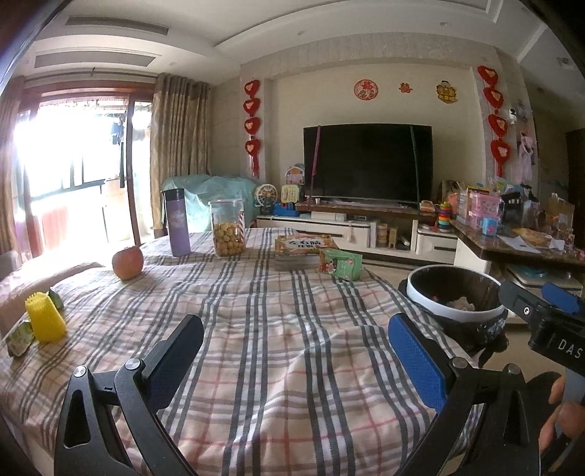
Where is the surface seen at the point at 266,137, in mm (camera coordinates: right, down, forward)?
(-337, -1272, 2289)

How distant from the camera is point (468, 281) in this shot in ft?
1.213

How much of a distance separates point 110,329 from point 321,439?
344 mm

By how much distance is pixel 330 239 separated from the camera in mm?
620

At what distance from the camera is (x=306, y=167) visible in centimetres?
203.0

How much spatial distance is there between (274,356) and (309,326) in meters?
0.067

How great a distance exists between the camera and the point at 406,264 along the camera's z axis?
169.5 centimetres

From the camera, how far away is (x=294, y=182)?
2.309 m

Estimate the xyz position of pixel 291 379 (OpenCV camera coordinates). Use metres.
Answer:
(-0.005, 0.131, 0.204)

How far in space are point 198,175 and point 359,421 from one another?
285.1 cm

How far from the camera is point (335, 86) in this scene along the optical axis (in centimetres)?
184.4

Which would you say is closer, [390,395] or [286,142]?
[390,395]

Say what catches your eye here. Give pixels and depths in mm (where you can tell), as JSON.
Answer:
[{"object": "cluttered side counter", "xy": [512, 242]}, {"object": "purple bottle", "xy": [176, 227], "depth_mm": 571}, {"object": "yellow cup", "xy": [46, 322]}, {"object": "green snack box", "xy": [340, 264], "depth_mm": 430}, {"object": "apple", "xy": [127, 262], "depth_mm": 433}, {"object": "TV stand", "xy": [351, 234], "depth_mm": 1860}]

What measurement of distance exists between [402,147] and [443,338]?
71.28 inches

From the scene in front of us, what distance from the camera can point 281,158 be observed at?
2.357 metres

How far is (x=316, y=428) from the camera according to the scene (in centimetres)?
14.9

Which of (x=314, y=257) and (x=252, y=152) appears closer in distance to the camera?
(x=314, y=257)

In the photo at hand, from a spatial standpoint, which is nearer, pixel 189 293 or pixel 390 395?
pixel 390 395
